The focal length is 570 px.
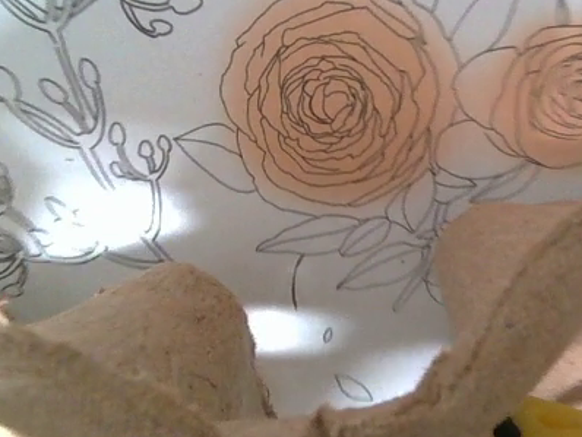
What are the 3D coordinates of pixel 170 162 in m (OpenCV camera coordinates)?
(-0.021, -0.010, 0.103)

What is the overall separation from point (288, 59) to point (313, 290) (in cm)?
4.4

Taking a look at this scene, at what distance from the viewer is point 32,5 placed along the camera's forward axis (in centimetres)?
9.3

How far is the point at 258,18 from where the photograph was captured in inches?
3.64

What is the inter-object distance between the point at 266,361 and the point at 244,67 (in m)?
0.06

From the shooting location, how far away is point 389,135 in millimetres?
99

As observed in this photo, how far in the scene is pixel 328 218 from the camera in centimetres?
10.6

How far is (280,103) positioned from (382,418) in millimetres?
57

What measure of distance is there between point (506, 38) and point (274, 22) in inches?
1.53

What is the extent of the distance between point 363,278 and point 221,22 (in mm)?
53

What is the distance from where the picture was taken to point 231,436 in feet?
0.20

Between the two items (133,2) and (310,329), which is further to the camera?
(310,329)

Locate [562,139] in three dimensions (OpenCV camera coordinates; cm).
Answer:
(4.9, -1.4, 9.8)

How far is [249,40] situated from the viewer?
0.09m

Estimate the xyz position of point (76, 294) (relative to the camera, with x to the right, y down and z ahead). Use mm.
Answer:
(-40, 14, 114)

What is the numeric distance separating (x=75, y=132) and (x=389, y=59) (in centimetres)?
5.5

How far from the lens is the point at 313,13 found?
0.09m

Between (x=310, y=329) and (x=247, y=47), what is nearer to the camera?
(x=247, y=47)

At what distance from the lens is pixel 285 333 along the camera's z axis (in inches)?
4.60

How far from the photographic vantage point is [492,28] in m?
0.09

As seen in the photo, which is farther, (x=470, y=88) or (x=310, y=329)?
(x=310, y=329)
